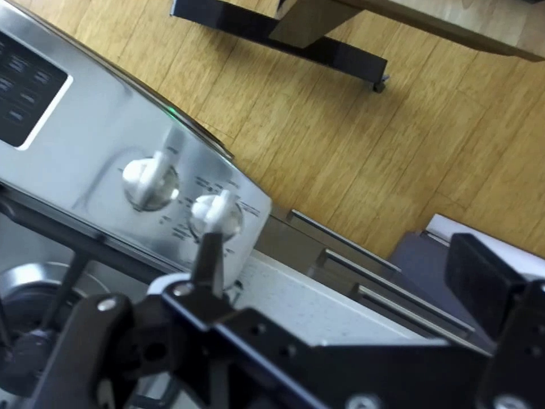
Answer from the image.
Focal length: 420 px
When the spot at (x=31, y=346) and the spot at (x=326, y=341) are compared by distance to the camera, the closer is the spot at (x=31, y=346).
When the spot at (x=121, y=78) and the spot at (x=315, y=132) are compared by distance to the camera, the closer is the spot at (x=121, y=78).
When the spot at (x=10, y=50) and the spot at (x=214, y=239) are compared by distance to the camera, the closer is the spot at (x=214, y=239).
